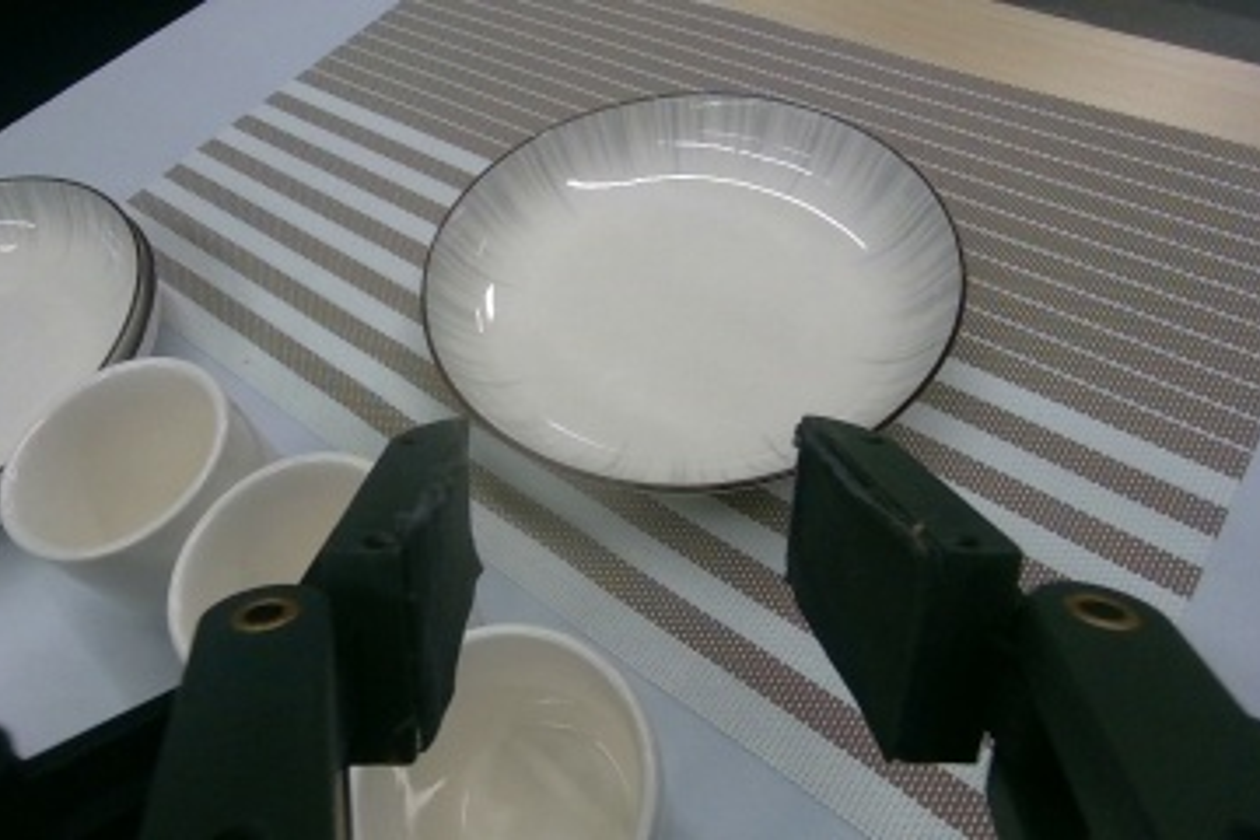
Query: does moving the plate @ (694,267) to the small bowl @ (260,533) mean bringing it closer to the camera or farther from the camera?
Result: Closer.
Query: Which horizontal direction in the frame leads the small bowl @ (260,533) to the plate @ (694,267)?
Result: Right.
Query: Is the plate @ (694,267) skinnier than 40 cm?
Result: Yes.
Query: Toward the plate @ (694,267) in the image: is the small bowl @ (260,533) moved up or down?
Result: Up.
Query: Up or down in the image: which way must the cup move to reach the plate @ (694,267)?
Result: Up.
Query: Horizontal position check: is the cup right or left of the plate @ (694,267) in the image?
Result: Left.
